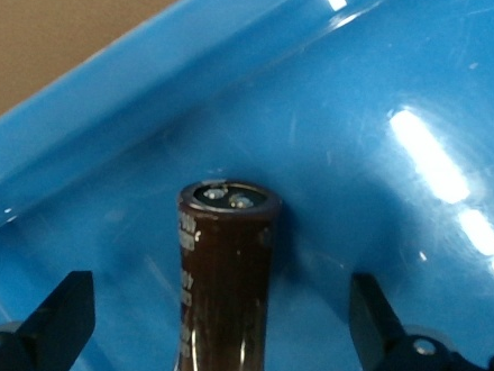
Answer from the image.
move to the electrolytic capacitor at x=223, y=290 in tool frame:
Right 0 centimetres / up 2 centimetres / back 5 centimetres.
